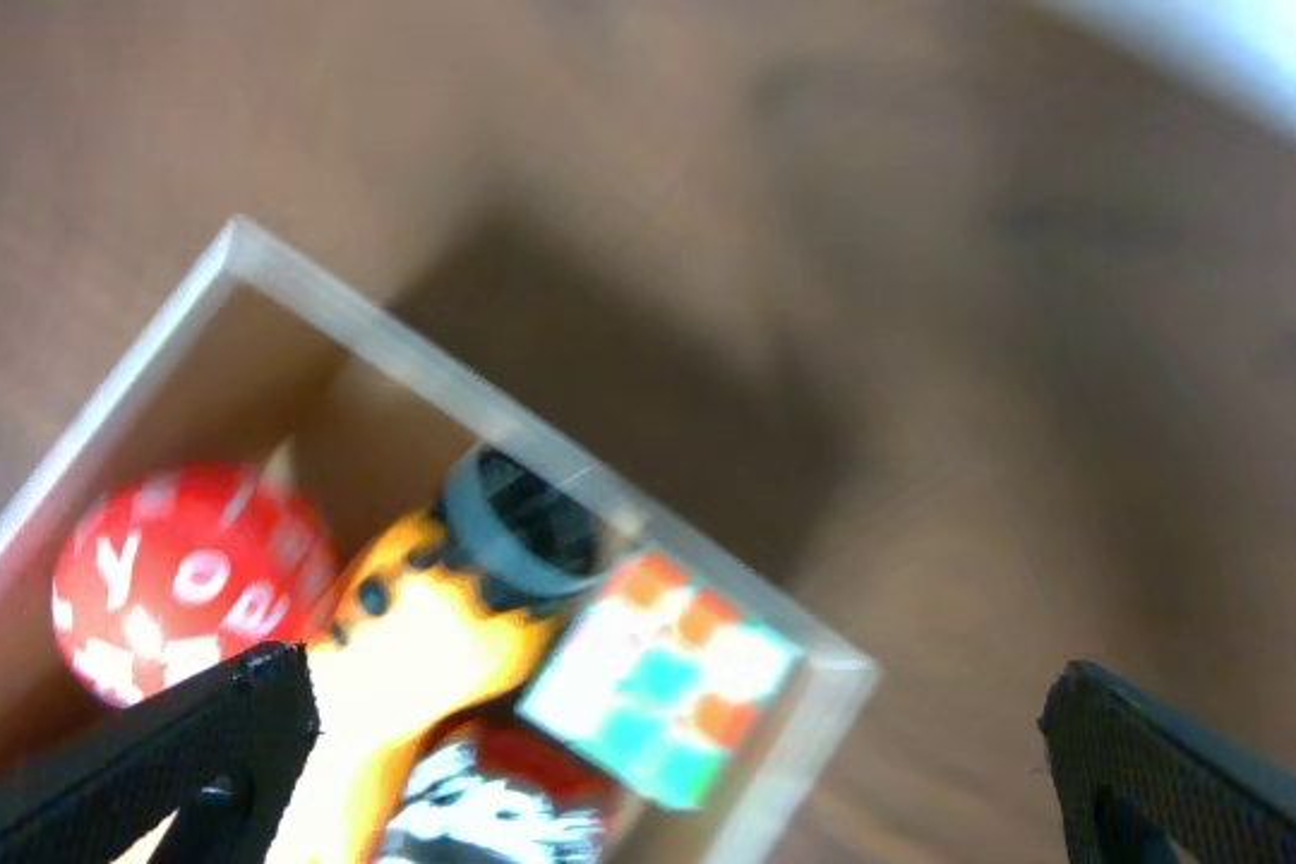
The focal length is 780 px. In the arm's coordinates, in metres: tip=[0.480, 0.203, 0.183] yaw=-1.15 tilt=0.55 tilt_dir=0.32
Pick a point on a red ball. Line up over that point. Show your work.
Red ball: pixel (195, 567)
Where the gripper would land: (644, 603)
Offset right in the image ≈ -0.107 m
Offset up in the image ≈ 0.012 m
Image right, in the arm's axes = (cos(yaw), sin(yaw)) = (cos(-1.15), sin(-1.15)) = (0.408, -0.913)
Image up, in the arm's axes = (-sin(yaw), cos(yaw)) = (0.913, 0.408)
Move = offset right × image right + offset up × image up = -0.107 × (0.408, -0.913) + 0.012 × (0.913, 0.408) = (-0.033, 0.103) m
New position = tip + move = (0.480, 0.203) + (-0.033, 0.103) = (0.447, 0.306) m
Length of the move = √((-0.033)² + 0.103²) = 0.108 m
Lined up before the move (within 0.02 m)? 0.108 ≥ 0.02, so no
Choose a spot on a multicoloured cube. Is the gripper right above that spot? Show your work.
Multicoloured cube: pixel (656, 687)
Where the gripper would land: (644, 603)
Offset right in the image ≈ 0.004 m
Offset up in the image ≈ -0.024 m
Image right, in the arm's axes = (cos(yaw), sin(yaw)) = (cos(-1.15), sin(-1.15)) = (0.408, -0.913)
Image up, in the arm's axes = (-sin(yaw), cos(yaw)) = (0.913, 0.408)
Move = offset right × image right + offset up × image up = 0.004 × (0.408, -0.913) + (-0.024) × (0.913, 0.408) = (-0.020, -0.013) m
New position = tip + move = (0.480, 0.203) + (-0.020, -0.013) = (0.460, 0.190) m
Length of the move = √((-0.020)² + (-0.013)²) = 0.024 m
Lined up (within 0.02 m)? 0.024 ≥ 0.02, so no
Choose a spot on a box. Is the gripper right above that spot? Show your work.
Box: pixel (272, 368)
Where the gripper would land: (644, 603)
Offset right in the image ≈ -0.115 m
Offset up in the image ≈ 0.069 m
Image right, in the arm's axes = (cos(yaw), sin(yaw)) = (cos(-1.15), sin(-1.15)) = (0.408, -0.913)
Image up, in the arm's axes = (-sin(yaw), cos(yaw)) = (0.913, 0.408)
Move = offset right × image right + offset up × image up = -0.115 × (0.408, -0.913) + 0.069 × (0.913, 0.408) = (0.016, 0.133) m
New position = tip + move = (0.480, 0.203) + (0.016, 0.133) = (0.496, 0.336) m
Length of the move = √(0.016² + 0.133²) = 0.134 m
Lined up (within 0.02 m)? 0.134 ≥ 0.02, so no
